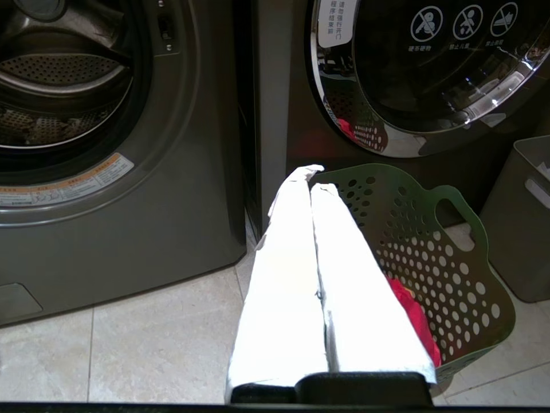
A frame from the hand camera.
> I want to know how far the spot at pixel (79, 94) is from the camera.
(A) 46.5 centimetres (B) 21.8 centimetres (C) 10.2 centimetres (D) 99.2 centimetres
(D) 99.2 centimetres
> Find the distance between the basket @ (423, 241) and the camera.
(A) 70.3 centimetres (B) 110.8 centimetres
(A) 70.3 centimetres
> What's the distance to the spot at pixel (380, 241) from the camera position?
(A) 275.6 centimetres (B) 84.4 centimetres (C) 152.5 centimetres
(B) 84.4 centimetres
